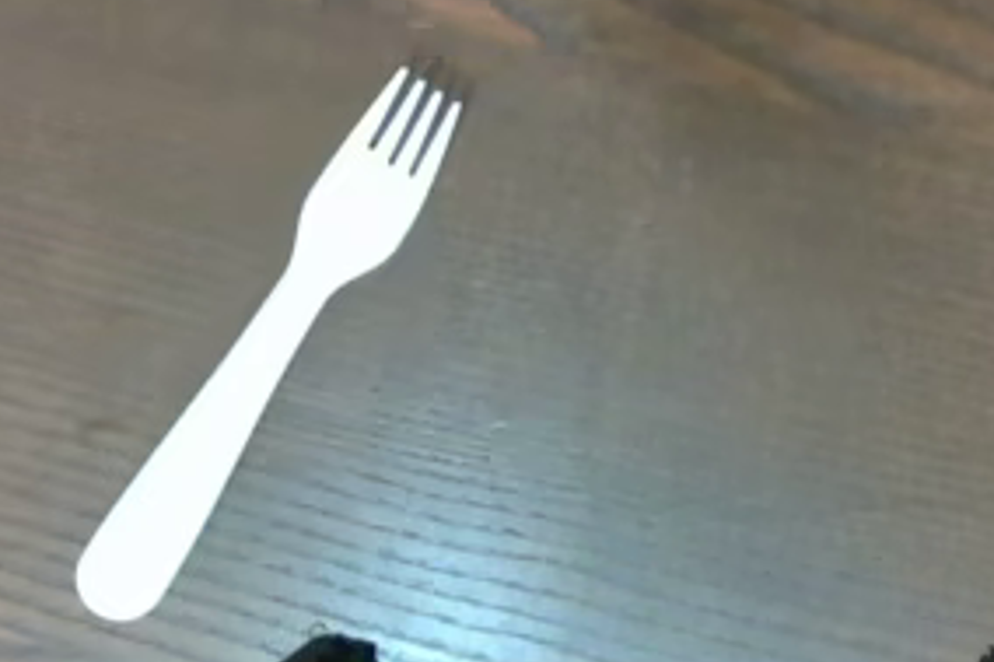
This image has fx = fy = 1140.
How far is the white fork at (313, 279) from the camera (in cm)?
29.8
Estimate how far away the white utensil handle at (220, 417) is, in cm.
29.9
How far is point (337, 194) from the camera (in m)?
0.29
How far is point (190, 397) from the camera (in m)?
0.30
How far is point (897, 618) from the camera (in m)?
0.31
